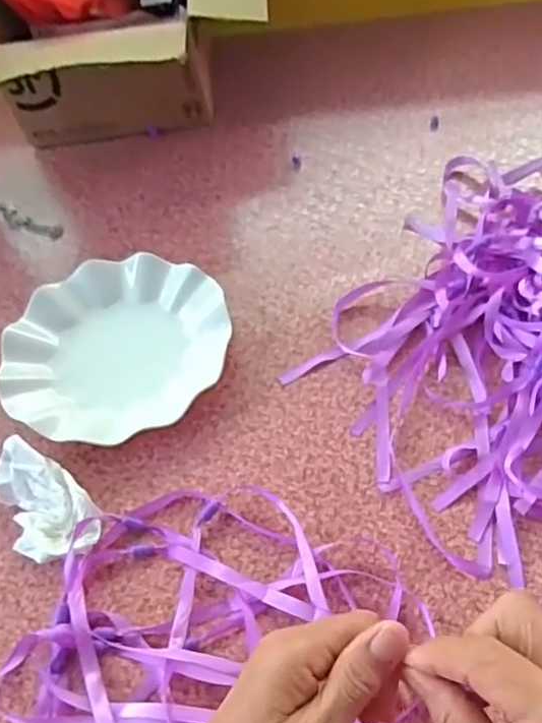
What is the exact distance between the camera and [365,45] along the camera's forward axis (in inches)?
30.45

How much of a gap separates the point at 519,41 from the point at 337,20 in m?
0.205

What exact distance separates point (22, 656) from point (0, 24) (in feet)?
1.962

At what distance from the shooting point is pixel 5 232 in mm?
668

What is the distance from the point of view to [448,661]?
24.1 cm

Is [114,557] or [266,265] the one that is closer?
[114,557]

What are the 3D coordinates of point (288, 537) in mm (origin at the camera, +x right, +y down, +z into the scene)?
(13, 126, 436)

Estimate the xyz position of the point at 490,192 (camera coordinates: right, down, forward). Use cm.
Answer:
(20.6, -15.3, 59.9)

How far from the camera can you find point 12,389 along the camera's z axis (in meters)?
0.526

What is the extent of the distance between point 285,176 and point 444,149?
0.160 metres

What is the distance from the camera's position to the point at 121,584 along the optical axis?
43.6 centimetres

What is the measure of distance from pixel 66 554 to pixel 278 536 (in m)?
0.148

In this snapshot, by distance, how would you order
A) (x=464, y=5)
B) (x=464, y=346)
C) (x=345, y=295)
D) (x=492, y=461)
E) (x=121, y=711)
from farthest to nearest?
(x=464, y=5) → (x=345, y=295) → (x=464, y=346) → (x=492, y=461) → (x=121, y=711)

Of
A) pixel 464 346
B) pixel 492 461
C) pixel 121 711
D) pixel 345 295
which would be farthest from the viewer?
pixel 345 295

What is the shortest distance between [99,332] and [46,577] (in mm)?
213

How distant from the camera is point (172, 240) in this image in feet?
2.073

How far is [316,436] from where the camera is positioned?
1.585 feet

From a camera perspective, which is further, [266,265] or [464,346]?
[266,265]

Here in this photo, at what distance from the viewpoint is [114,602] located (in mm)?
429

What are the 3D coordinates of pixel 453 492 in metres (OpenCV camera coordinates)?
(0.131, 0.095, 0.433)

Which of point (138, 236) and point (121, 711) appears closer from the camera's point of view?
point (121, 711)

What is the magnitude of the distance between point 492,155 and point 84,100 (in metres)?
0.401

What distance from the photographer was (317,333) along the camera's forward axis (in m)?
0.541
